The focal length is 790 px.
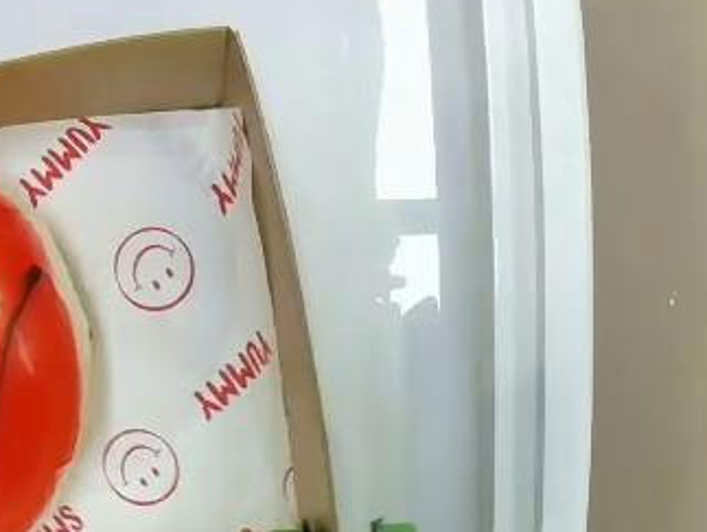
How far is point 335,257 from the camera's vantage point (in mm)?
165

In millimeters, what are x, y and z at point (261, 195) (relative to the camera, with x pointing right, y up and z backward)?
(-18, 14, -158)

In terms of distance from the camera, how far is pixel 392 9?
15.8cm

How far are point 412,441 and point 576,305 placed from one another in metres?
0.048

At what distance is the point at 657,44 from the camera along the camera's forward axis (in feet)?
0.545

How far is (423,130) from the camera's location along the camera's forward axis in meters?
0.161

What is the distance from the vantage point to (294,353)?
154 mm

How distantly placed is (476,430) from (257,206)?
6.4 centimetres

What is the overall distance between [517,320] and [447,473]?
1.61 inches

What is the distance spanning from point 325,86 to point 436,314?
5.3 cm

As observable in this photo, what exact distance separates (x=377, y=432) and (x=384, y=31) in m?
0.084

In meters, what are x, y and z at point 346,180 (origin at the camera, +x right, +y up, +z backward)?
(-0.001, 0.018, -0.164)

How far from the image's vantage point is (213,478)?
169mm

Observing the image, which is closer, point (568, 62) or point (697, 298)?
point (568, 62)

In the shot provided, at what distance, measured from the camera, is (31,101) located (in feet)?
0.501

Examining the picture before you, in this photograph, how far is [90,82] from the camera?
0.495 feet

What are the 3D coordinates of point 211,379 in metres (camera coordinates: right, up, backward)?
(-0.031, -0.024, -0.167)

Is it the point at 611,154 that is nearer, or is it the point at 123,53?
the point at 123,53

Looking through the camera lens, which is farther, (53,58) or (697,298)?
(697,298)

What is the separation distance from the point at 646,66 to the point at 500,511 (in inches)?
4.00

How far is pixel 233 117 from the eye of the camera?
162 millimetres
